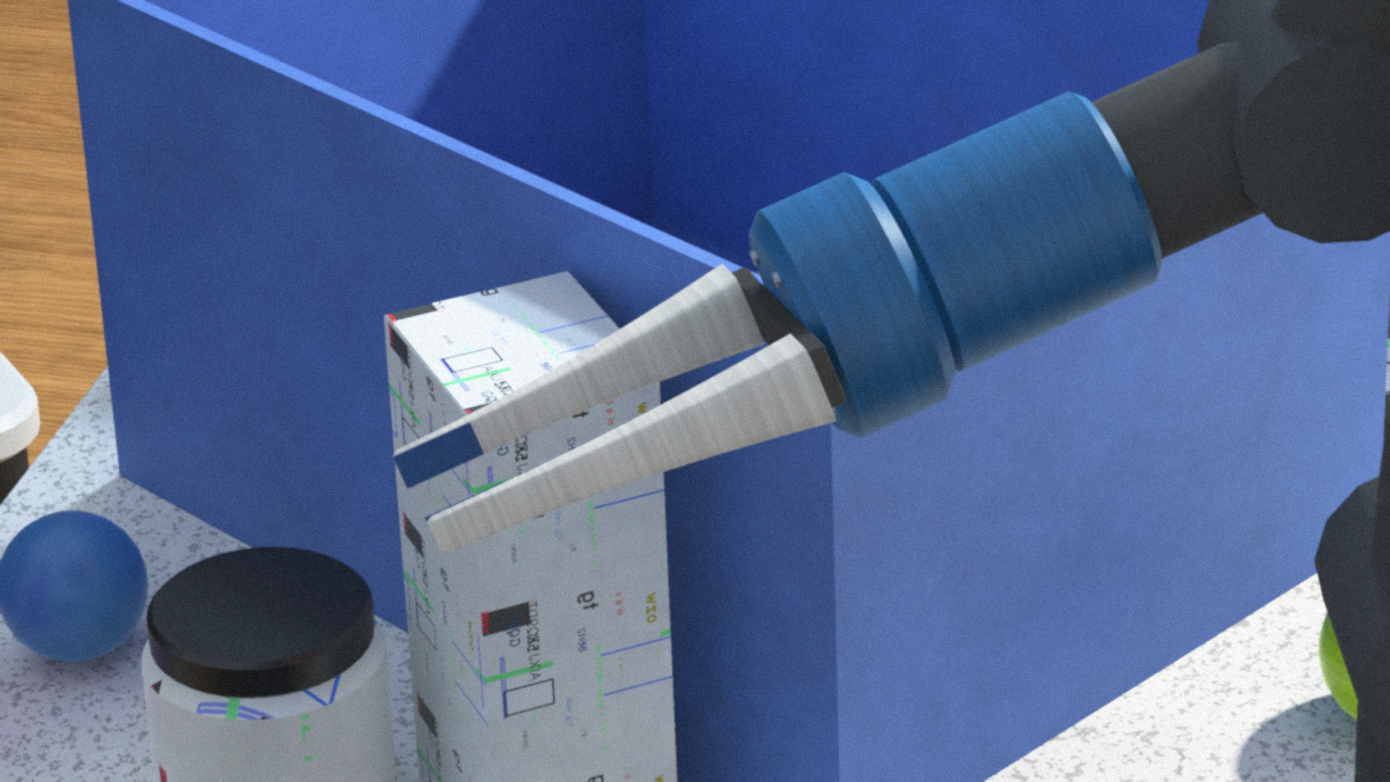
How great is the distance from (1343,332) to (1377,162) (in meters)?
0.359

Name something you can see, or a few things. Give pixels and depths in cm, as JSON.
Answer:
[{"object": "jar", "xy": [267, 672], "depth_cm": 162.3}]

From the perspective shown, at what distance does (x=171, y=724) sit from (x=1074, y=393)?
1.094 feet

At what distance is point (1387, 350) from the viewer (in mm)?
1832

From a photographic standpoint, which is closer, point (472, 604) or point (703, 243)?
point (472, 604)

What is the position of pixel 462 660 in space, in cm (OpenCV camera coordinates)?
(-7.9, 9.2, 163.5)

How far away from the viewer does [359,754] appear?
165.4 centimetres

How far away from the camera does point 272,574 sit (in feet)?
5.481

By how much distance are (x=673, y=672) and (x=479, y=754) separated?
8.8 cm

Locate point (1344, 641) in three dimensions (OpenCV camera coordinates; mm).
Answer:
(199, 77, 1464)

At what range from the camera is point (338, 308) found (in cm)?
176.1

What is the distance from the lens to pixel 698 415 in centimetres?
138.0

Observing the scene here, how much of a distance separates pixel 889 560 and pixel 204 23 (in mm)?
400

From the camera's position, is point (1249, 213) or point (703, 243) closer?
point (1249, 213)

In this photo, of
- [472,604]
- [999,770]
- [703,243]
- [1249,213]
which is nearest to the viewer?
[1249,213]

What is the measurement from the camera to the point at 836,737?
5.383 ft

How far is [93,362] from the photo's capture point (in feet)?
12.723

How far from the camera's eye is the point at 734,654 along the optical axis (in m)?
1.665
